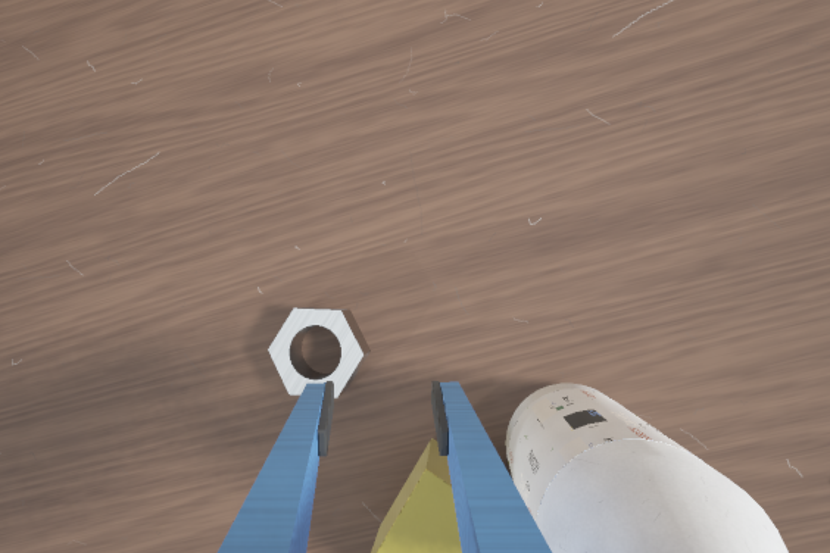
For a student exercise: find the displacement, in the gripper frame, from the fingertips to the block at (420,530). (in m) Leave out the unit. Count right and up and forward as positive. (0.014, -0.076, 0.027)
Which vertical way does the arm shift, in its camera's picture, to aim straight at the point at (682,153)? up
Give the two-axis move, ignoring depth, that centers the gripper on the bottle at (633,499). (in m) Leave out the unit. Positive means right and up. (0.057, -0.005)
Say how far the tool tip is from the nut at (295,358). (in m) Leave out the unit. 0.104
to point at the point at (81,11) how must the gripper move in left right and up down
(in m) Leave out the unit. Positive means right and up. (-0.170, 0.125)
